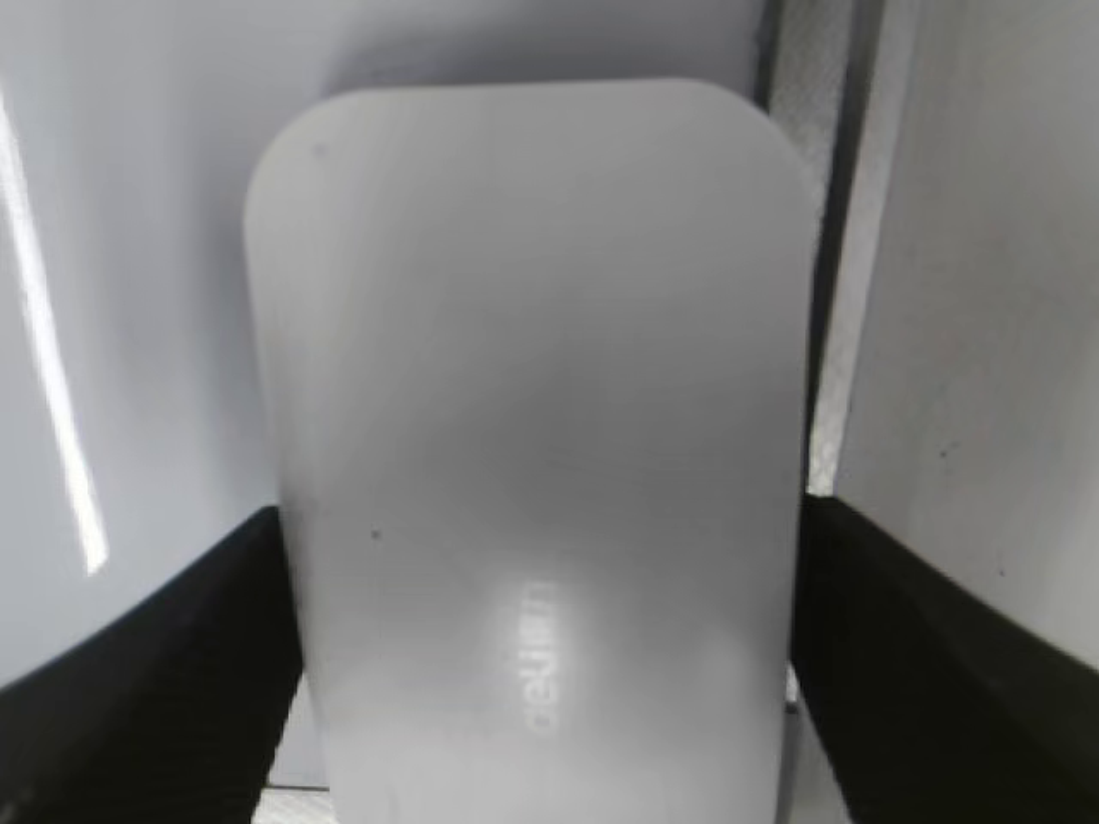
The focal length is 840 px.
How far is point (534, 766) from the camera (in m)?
0.110
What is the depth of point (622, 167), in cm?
8.7
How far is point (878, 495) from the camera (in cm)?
14.3
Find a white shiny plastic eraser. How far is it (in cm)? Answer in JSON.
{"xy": [531, 462], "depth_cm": 9.7}
